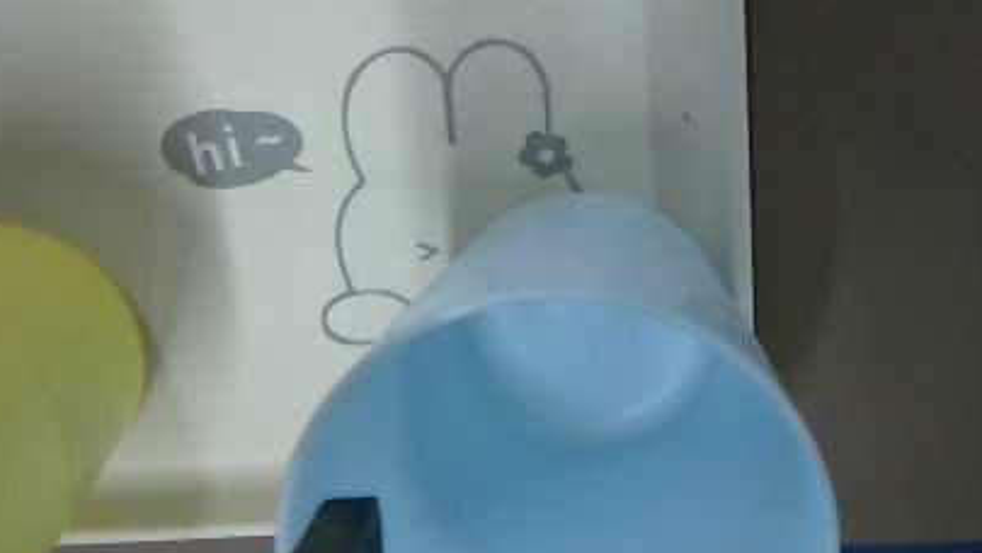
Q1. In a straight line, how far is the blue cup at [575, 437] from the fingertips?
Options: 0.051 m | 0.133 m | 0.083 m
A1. 0.083 m

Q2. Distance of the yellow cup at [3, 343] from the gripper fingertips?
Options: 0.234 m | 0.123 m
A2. 0.123 m

